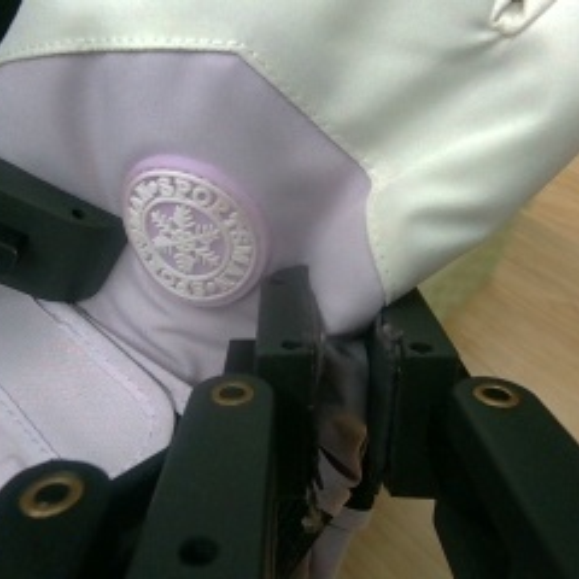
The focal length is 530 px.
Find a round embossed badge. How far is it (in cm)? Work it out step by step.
Pixel: (194, 230)
Edge pixels: (134, 171), (250, 287)
Size in pixels = sqrt((250 - 134)^2 + (287 - 171)^2) = 164 px
Real size ≈ 2.7 cm
Depth = focal length * real size / size in pixels = 530 * 2.7 / 164 = 8.7 cm
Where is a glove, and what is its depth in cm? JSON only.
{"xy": [329, 138], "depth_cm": 7.7}
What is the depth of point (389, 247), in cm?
7.8
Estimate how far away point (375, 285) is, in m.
0.082
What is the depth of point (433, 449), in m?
0.077
